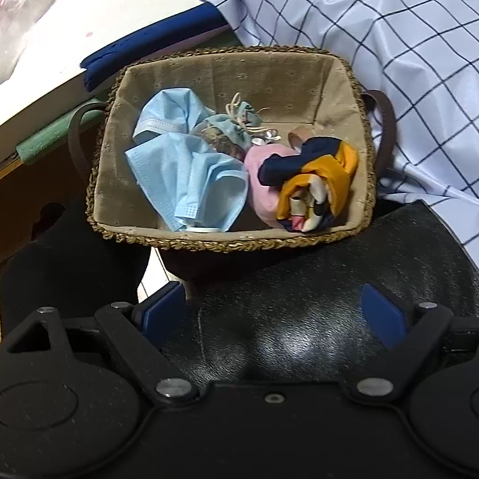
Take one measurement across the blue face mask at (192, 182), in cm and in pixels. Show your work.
Physical span ≈ 8.1 cm
Opposite edges: (151, 203), (238, 160)
Span in the image = √((238 - 151)² + (203 - 160)²) = 97 px
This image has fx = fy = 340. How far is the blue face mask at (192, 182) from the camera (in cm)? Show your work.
Depth = focal length · physical span / span in the image = 340 · 8.1 / 97 = 28.4 cm
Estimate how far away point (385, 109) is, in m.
0.25
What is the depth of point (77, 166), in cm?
25.1
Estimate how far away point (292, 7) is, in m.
0.32
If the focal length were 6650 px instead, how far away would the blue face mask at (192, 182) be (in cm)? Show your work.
Depth = focal length · physical span / span in the image = 6650 · 8.1 / 97 = 555.3 cm
